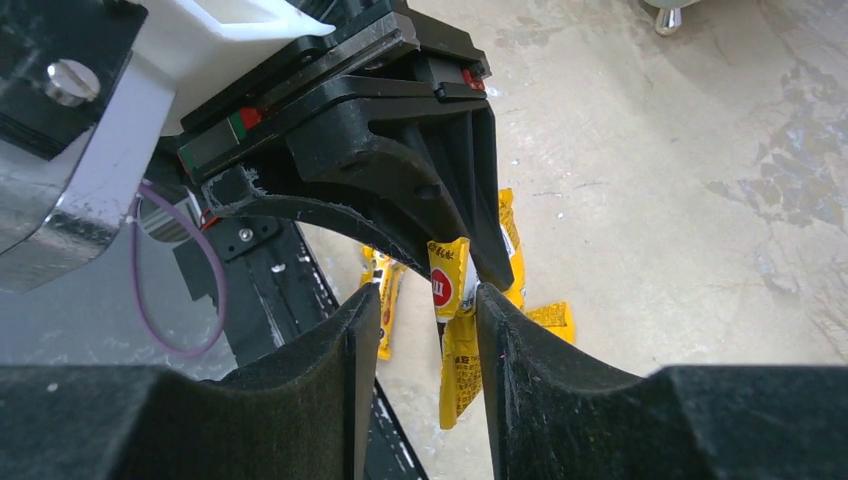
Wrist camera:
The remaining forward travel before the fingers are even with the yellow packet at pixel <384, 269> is 5.9 in.
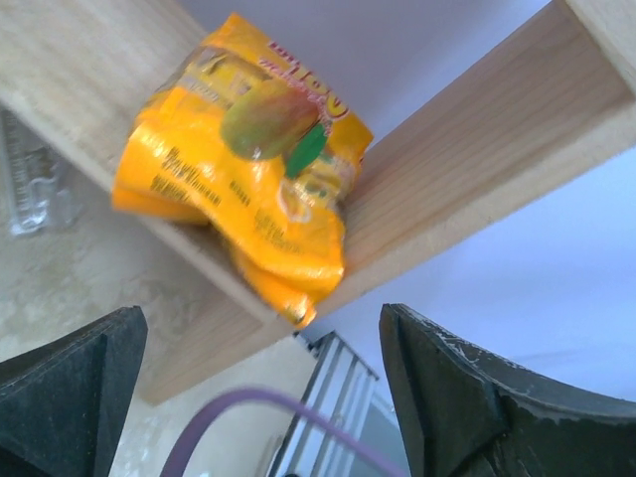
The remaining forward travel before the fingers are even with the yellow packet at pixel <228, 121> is 4.1 in.
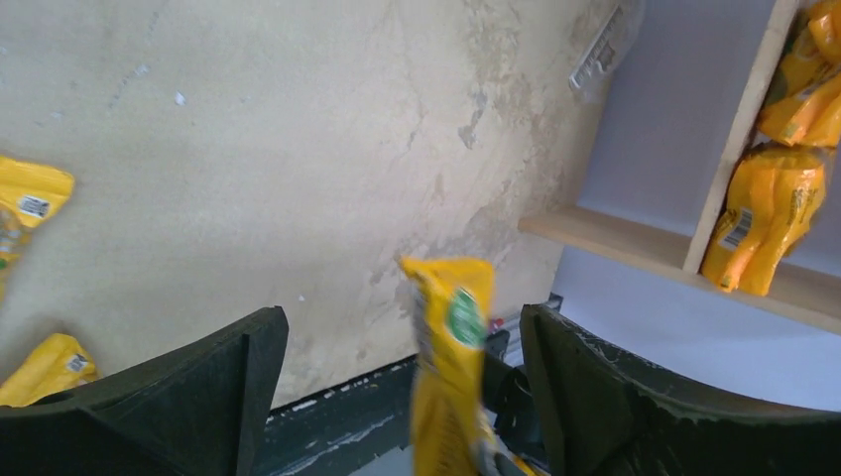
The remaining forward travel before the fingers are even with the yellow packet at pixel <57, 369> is 0.5 in.
